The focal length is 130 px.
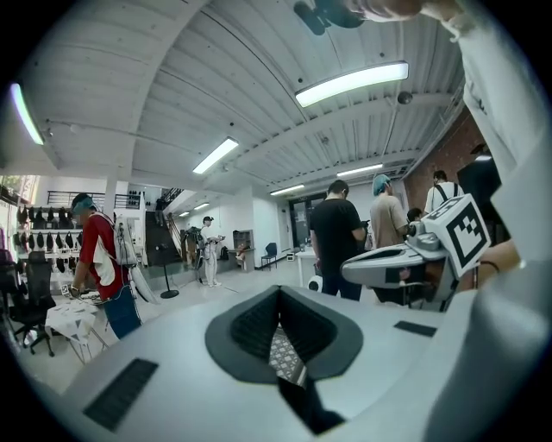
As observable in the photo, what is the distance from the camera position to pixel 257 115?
1.578 meters

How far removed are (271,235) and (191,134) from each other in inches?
146.82

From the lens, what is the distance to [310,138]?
2195 mm

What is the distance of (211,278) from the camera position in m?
2.773

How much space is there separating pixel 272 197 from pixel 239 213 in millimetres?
1475

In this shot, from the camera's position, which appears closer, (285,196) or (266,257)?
(266,257)

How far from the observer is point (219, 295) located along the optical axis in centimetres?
229.4

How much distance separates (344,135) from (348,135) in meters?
0.091

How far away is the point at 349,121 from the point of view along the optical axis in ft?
5.498

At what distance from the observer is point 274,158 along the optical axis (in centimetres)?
286.2

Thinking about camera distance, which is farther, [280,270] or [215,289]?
[280,270]

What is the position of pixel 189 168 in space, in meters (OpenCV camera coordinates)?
(-2.113, -1.313, 2.723)

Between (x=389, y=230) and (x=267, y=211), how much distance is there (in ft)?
12.714

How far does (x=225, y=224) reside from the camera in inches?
185.16

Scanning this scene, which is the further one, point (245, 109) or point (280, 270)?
point (280, 270)

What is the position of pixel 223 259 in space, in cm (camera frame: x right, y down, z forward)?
(-188.5, 138.3, 448.6)

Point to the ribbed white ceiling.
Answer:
[173, 87]

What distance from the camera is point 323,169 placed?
11.492 ft
